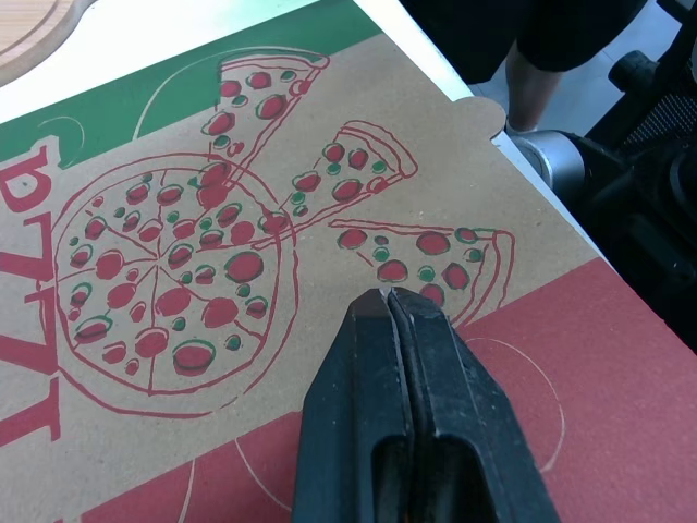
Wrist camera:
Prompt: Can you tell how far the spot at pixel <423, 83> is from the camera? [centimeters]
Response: Roughly 14.3 cm

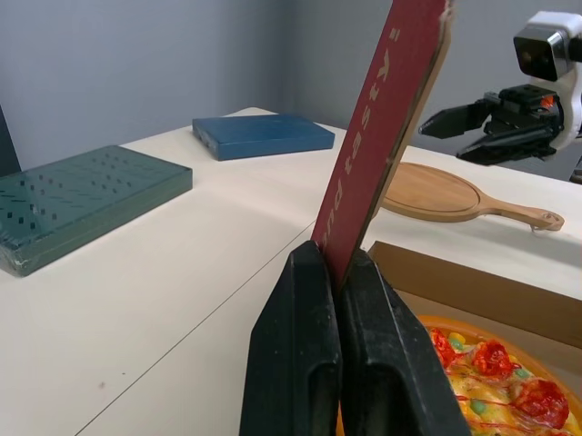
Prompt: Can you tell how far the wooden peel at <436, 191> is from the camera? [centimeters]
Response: Roughly 54.7 cm

